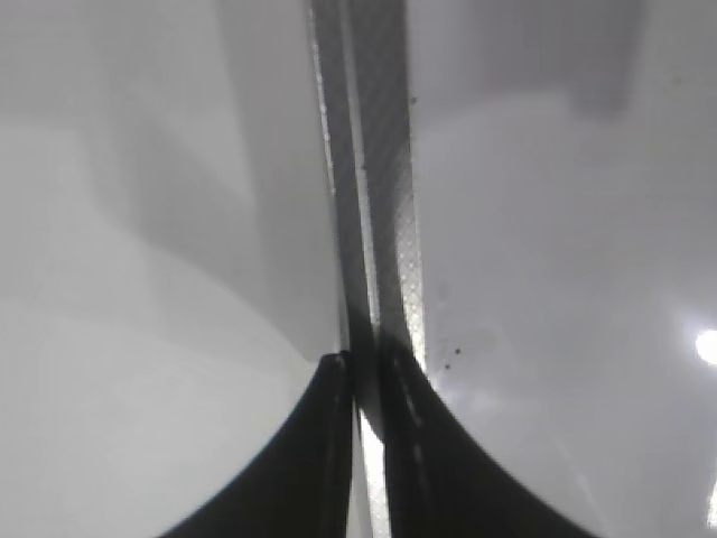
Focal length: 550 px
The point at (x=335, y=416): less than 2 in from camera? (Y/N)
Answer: N
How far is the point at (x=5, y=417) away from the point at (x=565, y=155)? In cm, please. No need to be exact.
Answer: 13 cm
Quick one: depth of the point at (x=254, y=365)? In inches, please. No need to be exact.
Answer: 5 in
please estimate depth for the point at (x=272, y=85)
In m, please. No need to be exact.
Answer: 0.10 m
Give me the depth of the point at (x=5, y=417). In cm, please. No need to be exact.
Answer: 12 cm
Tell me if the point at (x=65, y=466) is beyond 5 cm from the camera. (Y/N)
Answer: Y
